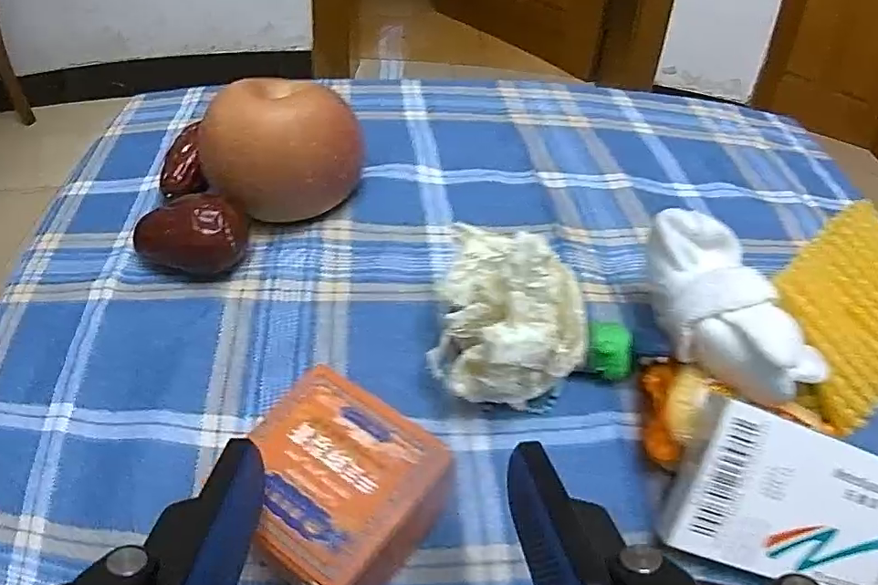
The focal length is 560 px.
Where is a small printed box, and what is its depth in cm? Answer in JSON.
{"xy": [771, 496], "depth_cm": 13.5}
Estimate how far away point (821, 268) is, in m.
0.174
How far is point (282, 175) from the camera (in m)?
0.228
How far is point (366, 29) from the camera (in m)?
1.955
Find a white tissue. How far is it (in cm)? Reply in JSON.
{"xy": [513, 336], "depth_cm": 15.8}
